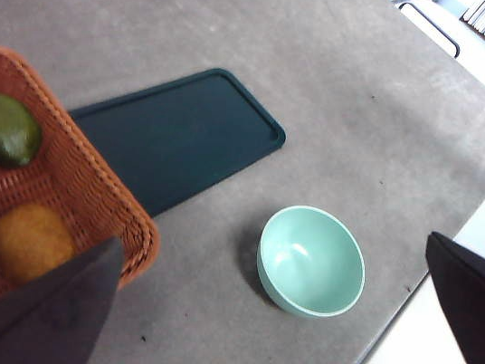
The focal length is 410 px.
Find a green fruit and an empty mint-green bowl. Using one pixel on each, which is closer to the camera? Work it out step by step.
Green fruit: at (7, 129), depth ≈ 37.8 cm
Empty mint-green bowl: at (309, 261), depth ≈ 47.4 cm
Comparison: 37.8 < 47.4
Closer: green fruit
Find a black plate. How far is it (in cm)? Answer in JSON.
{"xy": [175, 135], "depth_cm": 52.0}
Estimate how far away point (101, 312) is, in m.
0.110
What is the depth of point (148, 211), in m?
0.442
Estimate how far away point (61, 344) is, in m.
0.094
